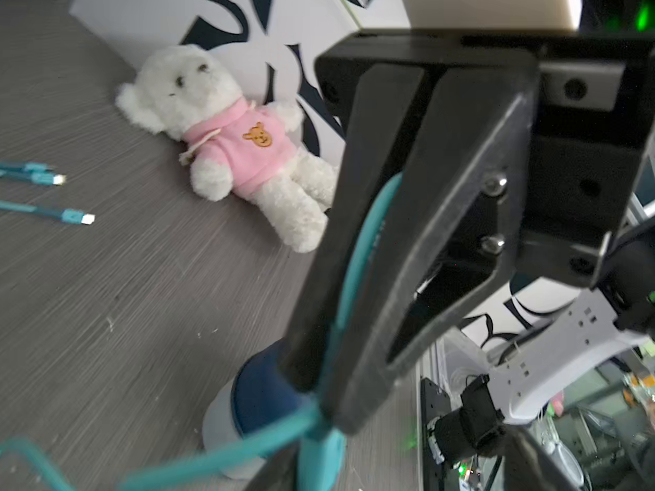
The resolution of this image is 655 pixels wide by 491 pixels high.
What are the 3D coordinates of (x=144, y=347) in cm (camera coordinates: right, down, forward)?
(-15.6, 8.6, 35.4)

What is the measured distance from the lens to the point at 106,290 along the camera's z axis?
0.365 meters

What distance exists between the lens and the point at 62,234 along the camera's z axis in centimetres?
37.3

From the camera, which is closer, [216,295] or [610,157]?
[610,157]

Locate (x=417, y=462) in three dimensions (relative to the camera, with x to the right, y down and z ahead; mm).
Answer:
(131, 291, 481)

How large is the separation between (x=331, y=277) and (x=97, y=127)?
0.491m

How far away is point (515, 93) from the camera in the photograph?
0.231 feet

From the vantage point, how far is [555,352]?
35.2cm

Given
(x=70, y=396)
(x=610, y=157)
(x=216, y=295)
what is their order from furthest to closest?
(x=216, y=295) → (x=70, y=396) → (x=610, y=157)

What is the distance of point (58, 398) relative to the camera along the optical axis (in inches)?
11.70

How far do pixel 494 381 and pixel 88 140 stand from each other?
1.809ft

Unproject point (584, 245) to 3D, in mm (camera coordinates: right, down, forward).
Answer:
(78, 0, 92)

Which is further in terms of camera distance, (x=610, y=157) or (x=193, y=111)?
(x=193, y=111)

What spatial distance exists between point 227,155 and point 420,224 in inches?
18.85

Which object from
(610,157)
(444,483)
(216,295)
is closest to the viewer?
(610,157)

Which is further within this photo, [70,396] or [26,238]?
[26,238]

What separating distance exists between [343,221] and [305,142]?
0.601 meters

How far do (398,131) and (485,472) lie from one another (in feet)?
2.193

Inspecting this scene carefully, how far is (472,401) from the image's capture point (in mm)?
448

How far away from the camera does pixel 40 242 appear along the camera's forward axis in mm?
357

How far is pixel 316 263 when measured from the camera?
0.265 ft

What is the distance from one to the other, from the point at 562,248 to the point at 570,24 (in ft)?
0.193

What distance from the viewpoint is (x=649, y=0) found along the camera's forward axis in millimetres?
120
